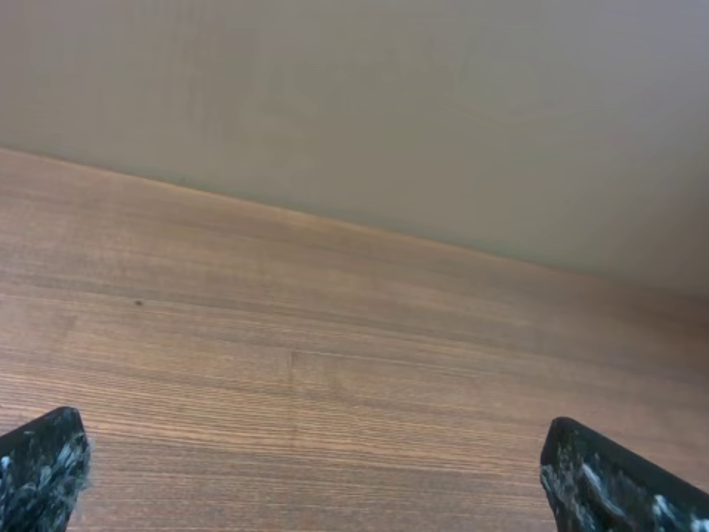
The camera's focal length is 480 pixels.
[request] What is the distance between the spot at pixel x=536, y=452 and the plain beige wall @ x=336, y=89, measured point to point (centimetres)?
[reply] 43.7 centimetres
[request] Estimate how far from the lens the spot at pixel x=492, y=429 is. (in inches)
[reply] 15.2 inches
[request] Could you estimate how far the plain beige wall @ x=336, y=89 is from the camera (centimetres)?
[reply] 57.3 centimetres
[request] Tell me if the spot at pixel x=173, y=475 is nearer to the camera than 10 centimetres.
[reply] no
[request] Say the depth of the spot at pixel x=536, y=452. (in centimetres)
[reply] 38.0 centimetres
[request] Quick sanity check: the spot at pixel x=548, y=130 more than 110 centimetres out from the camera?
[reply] no
